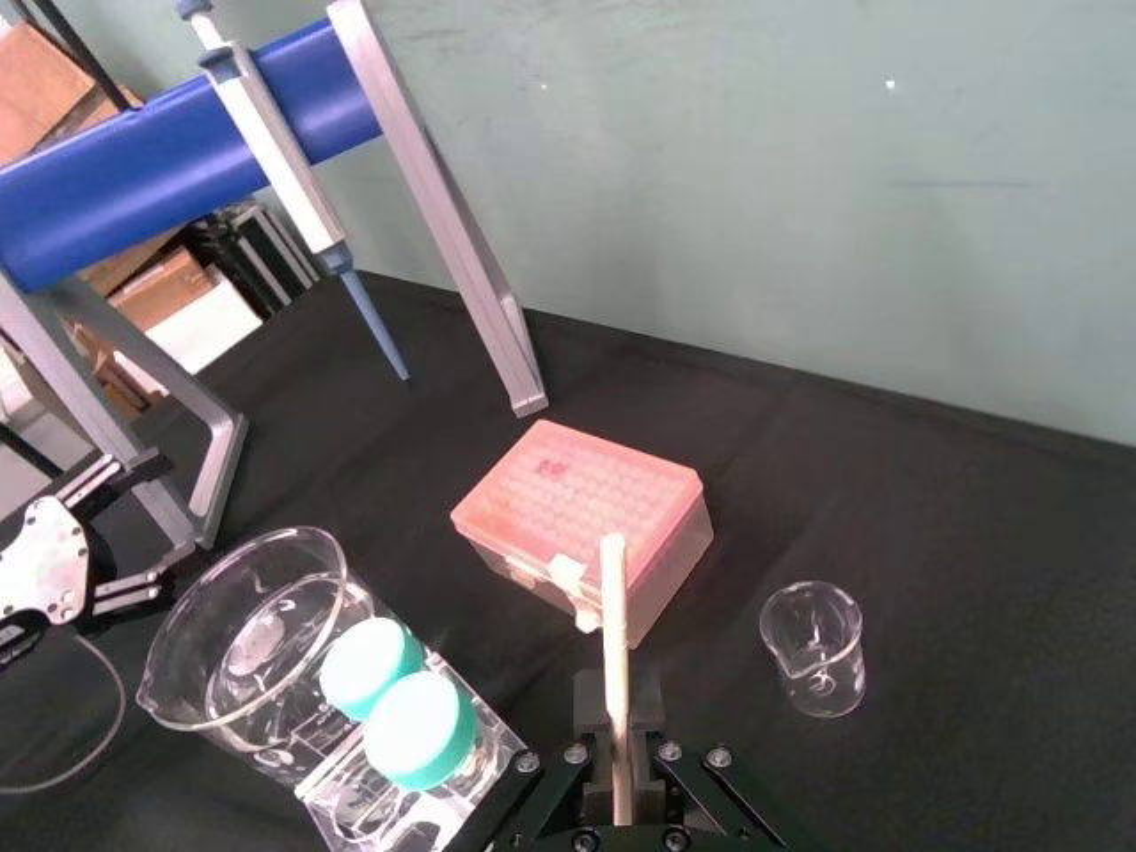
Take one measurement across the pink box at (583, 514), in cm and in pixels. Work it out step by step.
Actual size ≈ 12.3 cm
Edges: (502, 458), (682, 581)
Size in the image = sqrt((682 - 502)^2 + (581 - 458)^2) = 218 px
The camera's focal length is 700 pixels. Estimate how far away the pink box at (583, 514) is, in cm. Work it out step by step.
Distance from the camera = focal length * actual size / size in the image = 700 * 12.3 / 218 = 39.5 cm
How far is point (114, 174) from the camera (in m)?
0.424
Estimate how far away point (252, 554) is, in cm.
32.3
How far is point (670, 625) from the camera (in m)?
0.356
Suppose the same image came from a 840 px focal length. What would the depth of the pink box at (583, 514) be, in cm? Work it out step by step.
Distance from the camera = focal length * actual size / size in the image = 840 * 12.3 / 218 = 47.4 cm
